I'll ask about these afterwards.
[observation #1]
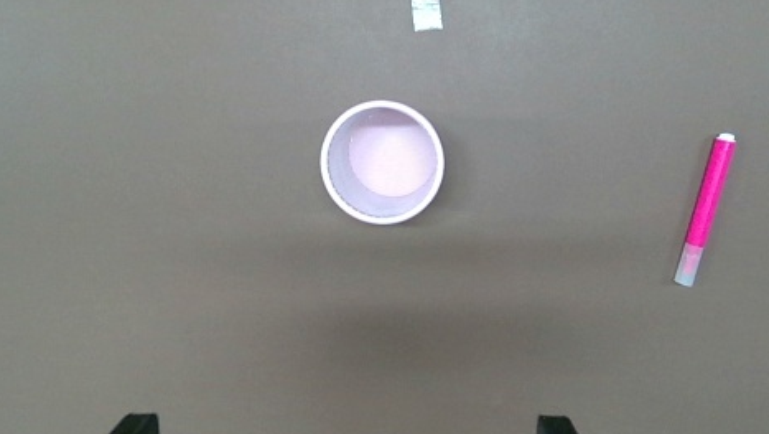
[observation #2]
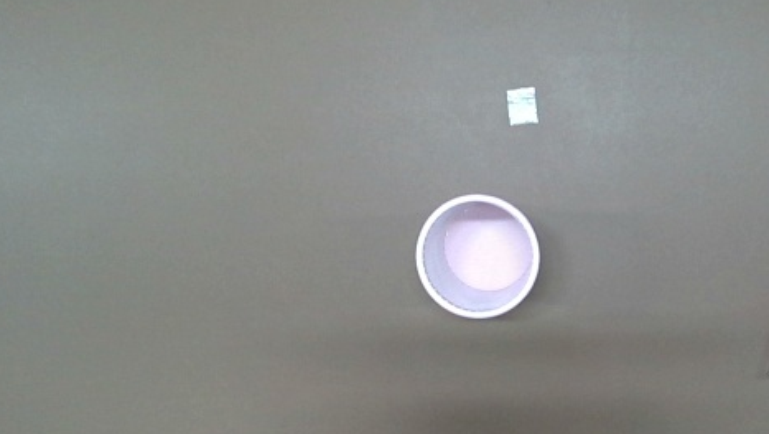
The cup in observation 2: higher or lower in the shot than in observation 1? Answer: lower
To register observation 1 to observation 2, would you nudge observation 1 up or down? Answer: down
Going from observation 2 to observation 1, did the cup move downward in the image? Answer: no
